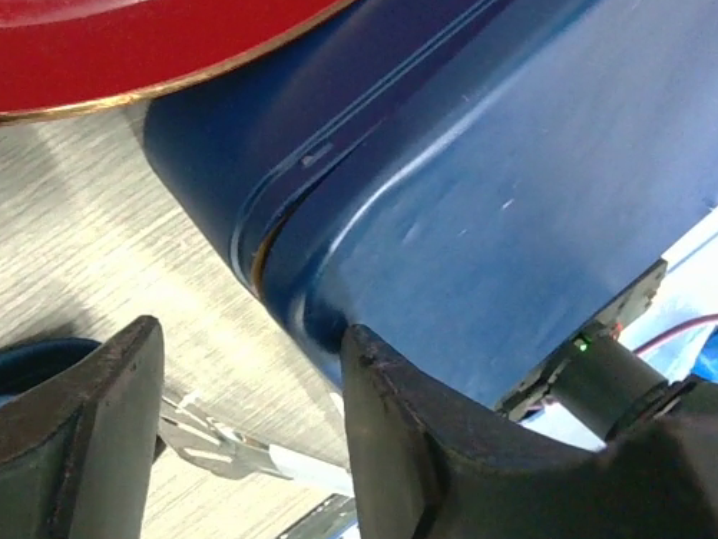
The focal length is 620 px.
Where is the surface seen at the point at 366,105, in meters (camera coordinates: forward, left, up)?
(0.127, -0.001, 0.033)

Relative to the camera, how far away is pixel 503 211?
0.163 metres

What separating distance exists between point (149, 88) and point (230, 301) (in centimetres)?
11.5

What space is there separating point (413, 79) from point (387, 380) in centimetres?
6.2

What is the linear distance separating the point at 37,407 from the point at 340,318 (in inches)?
2.80

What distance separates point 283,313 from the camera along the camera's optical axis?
13.0cm

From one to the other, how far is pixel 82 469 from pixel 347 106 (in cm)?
8.5

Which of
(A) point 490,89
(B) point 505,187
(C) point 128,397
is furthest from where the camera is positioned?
(B) point 505,187

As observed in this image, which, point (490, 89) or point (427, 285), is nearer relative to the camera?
point (490, 89)

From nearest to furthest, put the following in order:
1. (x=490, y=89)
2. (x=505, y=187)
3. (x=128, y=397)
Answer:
(x=128, y=397), (x=490, y=89), (x=505, y=187)

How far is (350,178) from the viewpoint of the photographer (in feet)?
0.398

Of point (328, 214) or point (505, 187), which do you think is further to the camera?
point (505, 187)

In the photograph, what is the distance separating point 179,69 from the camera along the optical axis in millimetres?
127

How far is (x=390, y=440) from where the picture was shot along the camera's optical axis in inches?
3.74

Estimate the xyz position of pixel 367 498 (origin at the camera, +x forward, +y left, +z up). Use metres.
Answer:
(0.114, -0.001, -0.041)

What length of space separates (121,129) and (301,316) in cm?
7.3

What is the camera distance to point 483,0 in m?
0.132

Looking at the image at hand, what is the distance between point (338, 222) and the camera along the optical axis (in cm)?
12.1

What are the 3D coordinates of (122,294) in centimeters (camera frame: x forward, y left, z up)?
(19.0, 7.6, -0.8)

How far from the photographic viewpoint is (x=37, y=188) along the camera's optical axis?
0.149 m

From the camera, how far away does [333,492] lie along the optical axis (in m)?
0.409

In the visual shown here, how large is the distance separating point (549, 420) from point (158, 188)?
0.493 meters
